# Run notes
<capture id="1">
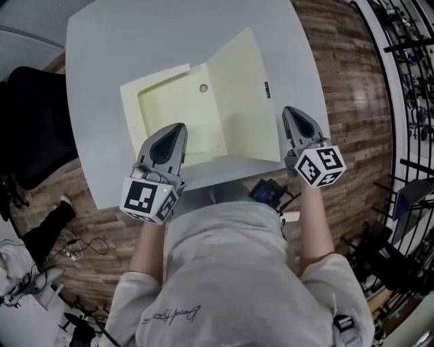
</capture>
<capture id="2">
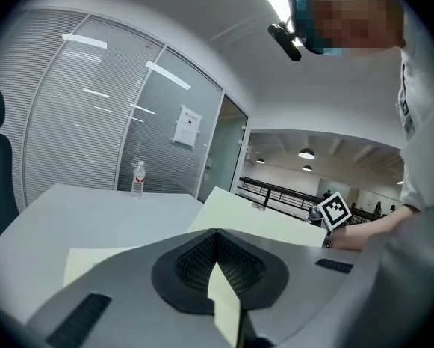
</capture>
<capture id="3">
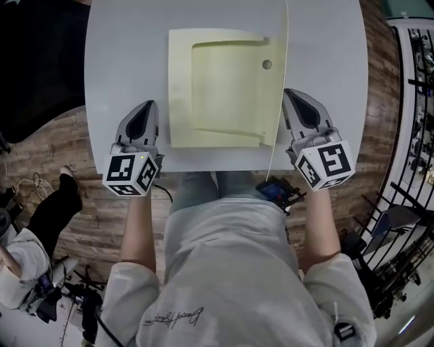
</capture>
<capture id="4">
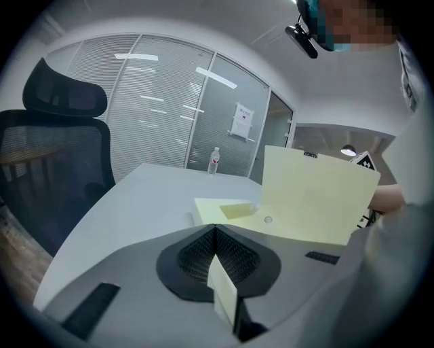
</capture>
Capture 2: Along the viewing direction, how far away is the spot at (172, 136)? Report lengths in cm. 124 centimetres.
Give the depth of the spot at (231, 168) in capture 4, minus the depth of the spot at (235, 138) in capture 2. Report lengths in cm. -63 centimetres.
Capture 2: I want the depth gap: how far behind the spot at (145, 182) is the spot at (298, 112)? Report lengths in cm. 58 centimetres.
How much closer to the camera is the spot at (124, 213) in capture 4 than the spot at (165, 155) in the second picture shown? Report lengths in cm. 103 centimetres.
